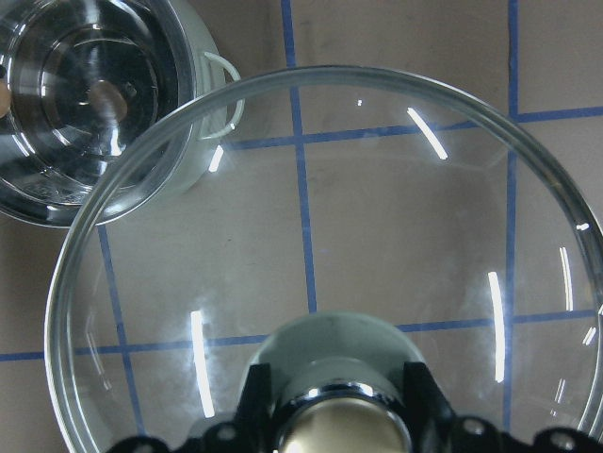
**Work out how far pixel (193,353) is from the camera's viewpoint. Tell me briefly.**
Depth: 21.5 inches.

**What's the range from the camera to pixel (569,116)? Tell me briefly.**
About 18.8 inches.

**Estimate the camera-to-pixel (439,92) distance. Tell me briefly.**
Looks like 7.3 inches.

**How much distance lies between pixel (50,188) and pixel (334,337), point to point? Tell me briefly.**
Close to 14.7 inches.

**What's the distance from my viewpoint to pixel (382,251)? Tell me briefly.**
Around 20.2 inches.

